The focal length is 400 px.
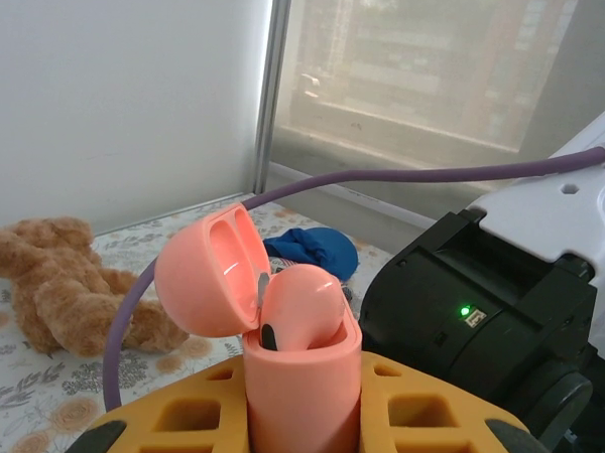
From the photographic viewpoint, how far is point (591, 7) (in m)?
0.651

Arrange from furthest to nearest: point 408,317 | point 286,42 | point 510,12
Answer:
point 286,42, point 510,12, point 408,317

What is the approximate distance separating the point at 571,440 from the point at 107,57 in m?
0.832

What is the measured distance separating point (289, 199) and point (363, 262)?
14.63 inches

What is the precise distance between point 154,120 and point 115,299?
48.0 cm

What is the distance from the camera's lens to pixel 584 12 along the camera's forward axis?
0.657 metres

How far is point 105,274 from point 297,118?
63.4 cm

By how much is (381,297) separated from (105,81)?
67.3 centimetres

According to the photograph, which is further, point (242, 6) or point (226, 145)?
point (226, 145)

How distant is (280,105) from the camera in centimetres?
101.5

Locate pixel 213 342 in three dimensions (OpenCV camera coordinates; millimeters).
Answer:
(-115, 150, 507)

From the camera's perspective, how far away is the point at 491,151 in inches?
31.04

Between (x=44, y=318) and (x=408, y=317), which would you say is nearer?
(x=408, y=317)

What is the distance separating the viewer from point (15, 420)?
369 mm

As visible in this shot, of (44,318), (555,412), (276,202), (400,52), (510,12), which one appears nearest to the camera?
(555,412)

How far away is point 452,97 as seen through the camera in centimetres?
80.0

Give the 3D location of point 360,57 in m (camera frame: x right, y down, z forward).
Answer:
(0.128, -0.372, 0.875)

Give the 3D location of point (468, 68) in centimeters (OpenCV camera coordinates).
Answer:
(32.1, -30.6, 77.1)

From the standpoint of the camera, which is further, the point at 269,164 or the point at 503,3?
the point at 269,164

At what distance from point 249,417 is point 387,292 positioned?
113 mm

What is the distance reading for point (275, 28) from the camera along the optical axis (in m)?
0.905

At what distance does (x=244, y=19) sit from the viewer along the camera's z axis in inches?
33.60

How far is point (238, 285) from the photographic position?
0.074 meters
